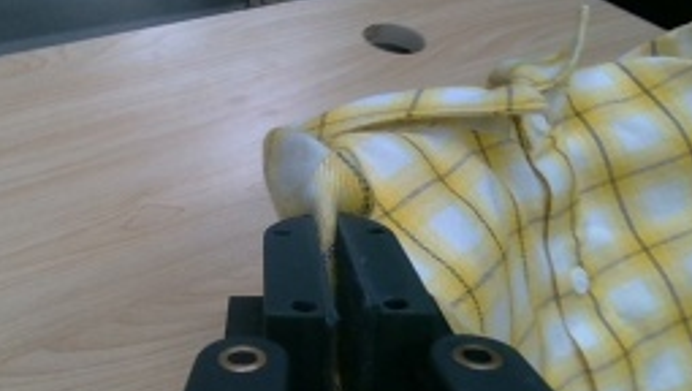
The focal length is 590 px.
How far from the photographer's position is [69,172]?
11.81 inches

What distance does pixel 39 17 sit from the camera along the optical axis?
5.012 ft

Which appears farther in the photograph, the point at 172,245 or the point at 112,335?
the point at 172,245

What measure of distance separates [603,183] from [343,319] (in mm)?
166

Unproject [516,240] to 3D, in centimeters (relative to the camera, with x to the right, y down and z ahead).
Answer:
(5.6, 1.5, 20.6)

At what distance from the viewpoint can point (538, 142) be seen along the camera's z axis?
0.713 feet

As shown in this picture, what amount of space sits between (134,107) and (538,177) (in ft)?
0.803

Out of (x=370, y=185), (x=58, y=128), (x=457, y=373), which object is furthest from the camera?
(x=58, y=128)

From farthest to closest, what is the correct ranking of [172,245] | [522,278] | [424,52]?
[424,52]
[172,245]
[522,278]

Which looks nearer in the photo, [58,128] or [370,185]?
[370,185]

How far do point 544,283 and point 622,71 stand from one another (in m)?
0.090

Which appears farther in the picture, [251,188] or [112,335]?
[251,188]

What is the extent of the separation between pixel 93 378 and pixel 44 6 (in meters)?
1.669

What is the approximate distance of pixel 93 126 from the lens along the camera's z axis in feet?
1.089

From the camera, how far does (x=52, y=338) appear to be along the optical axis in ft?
0.741

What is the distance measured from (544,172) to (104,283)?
18.6 cm

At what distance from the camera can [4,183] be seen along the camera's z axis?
28.5cm

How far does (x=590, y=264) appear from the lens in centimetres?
22.6

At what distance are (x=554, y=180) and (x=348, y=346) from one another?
14.9 cm

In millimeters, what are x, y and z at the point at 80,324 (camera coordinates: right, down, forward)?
(-112, 54, 233)

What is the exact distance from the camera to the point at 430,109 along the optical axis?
19.4cm

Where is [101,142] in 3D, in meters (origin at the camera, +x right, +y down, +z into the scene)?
(-0.139, -0.031, 0.322)

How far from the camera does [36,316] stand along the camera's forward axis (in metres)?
0.231
